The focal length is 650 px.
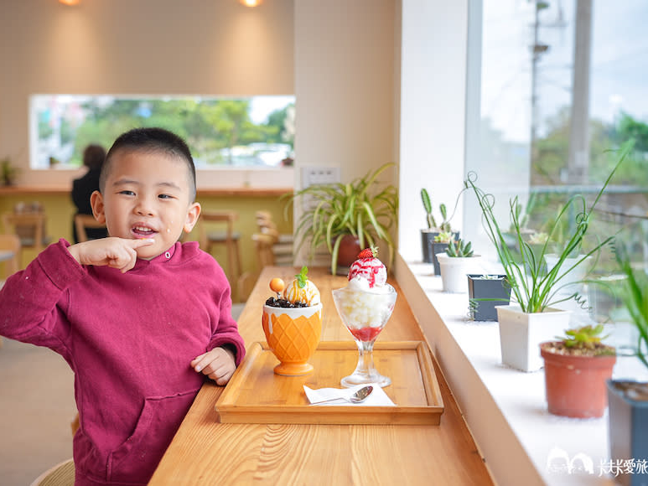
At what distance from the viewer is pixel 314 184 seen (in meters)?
2.81

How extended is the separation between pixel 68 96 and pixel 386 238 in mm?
5910

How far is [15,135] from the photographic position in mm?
7165

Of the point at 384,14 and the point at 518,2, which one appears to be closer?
the point at 384,14

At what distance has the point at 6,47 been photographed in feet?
23.2

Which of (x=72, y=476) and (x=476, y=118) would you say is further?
(x=476, y=118)

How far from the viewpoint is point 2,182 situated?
7000mm

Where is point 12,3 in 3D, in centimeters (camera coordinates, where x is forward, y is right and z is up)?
(702, -340, 261)

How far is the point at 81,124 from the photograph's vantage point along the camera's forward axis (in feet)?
24.5

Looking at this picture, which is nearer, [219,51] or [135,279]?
[135,279]

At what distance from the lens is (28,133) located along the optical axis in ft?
23.5

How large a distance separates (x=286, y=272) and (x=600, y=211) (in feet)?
4.24

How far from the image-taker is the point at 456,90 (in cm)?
234

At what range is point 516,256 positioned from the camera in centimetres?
157

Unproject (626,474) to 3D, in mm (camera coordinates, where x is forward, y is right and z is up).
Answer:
(616, 287, -220)

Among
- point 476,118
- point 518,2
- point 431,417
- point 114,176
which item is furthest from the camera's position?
point 518,2

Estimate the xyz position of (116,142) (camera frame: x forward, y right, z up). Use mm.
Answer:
(1303, -421, 203)

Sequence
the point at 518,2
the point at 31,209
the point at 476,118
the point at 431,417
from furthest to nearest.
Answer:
1. the point at 31,209
2. the point at 518,2
3. the point at 476,118
4. the point at 431,417

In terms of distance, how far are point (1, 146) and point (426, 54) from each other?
6260 millimetres

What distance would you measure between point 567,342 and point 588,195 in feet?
15.9

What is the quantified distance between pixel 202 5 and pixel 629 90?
14.4ft

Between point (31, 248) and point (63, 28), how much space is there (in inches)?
99.0

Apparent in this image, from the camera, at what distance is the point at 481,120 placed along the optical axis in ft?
8.11
